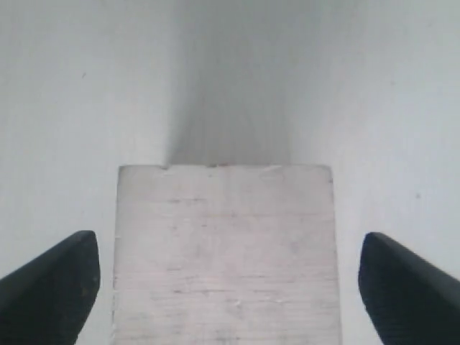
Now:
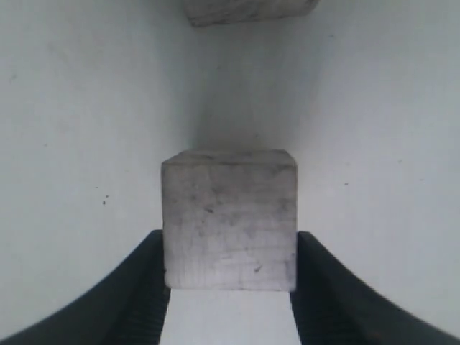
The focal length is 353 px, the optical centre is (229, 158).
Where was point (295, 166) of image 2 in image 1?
moved
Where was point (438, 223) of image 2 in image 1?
out of view
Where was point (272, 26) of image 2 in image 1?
out of view
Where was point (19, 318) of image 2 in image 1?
out of view
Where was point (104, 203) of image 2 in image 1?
out of view
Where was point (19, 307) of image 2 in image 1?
out of view
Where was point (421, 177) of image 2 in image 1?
out of view
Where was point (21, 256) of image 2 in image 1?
out of view
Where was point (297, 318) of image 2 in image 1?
on the gripper
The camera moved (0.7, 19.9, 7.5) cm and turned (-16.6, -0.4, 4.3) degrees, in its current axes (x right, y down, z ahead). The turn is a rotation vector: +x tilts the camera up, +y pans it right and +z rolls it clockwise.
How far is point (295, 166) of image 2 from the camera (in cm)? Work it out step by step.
Same point in image 1: it moved, so can't triangulate
Depth by eye ~ 9.3 cm
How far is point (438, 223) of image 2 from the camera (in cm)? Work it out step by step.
Same point in image 1: out of view, so can't triangulate
Depth by eye ~ 15.5 cm
